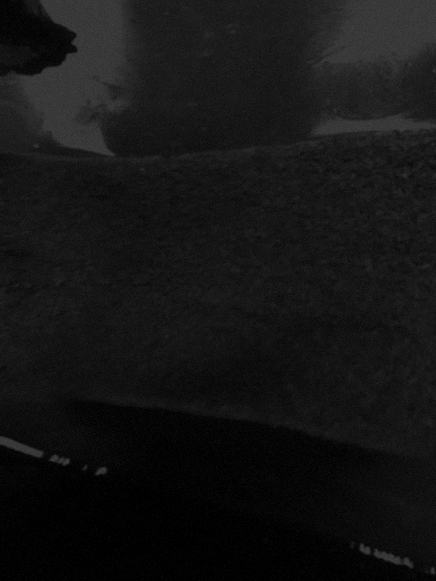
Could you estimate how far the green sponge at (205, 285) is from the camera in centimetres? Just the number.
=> 9.1
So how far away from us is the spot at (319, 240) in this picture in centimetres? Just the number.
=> 8.4
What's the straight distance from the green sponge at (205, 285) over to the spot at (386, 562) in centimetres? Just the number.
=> 7.3
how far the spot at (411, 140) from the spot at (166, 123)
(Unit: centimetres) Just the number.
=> 6.1
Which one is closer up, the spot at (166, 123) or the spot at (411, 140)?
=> spot at (411, 140)
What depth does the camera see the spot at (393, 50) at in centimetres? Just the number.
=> 10.3
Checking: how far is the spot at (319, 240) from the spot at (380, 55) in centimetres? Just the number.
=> 4.8
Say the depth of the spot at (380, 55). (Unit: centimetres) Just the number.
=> 10.4
